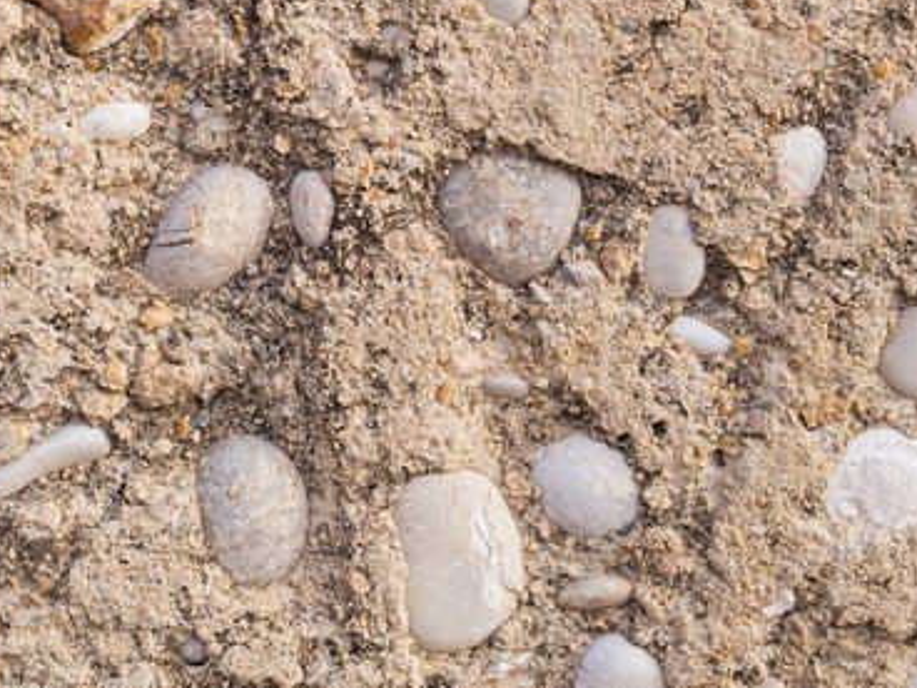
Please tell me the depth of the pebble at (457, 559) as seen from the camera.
48.0 cm
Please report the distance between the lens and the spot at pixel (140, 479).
48.1 cm
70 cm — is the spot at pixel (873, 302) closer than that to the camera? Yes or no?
Yes
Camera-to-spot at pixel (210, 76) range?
48.7 cm
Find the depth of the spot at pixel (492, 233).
48.7 cm
